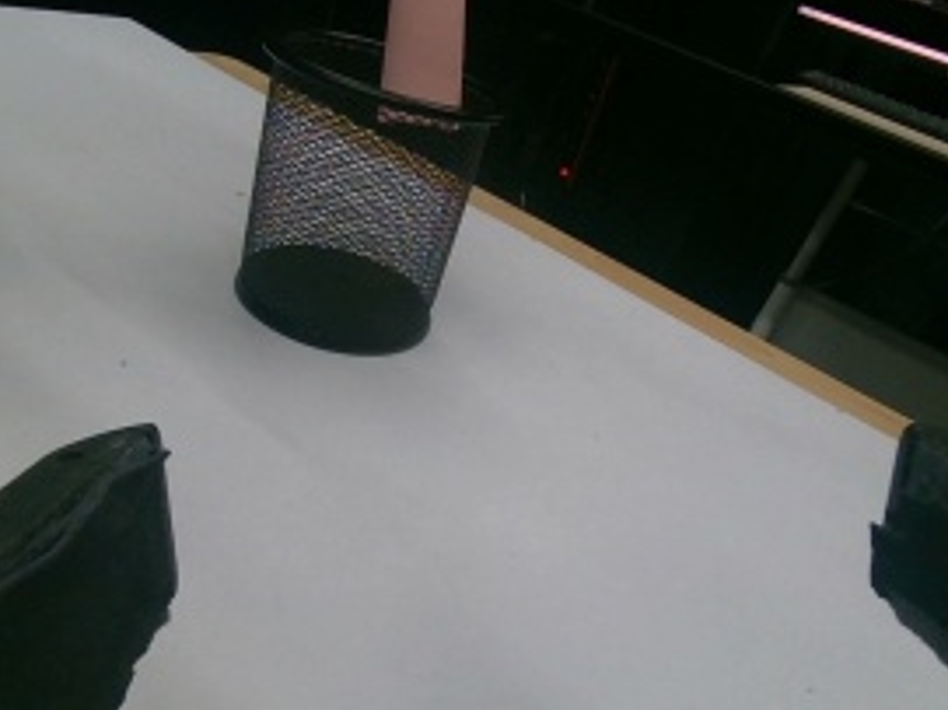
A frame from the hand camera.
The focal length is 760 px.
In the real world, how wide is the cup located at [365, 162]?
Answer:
Maybe 7.5 cm.
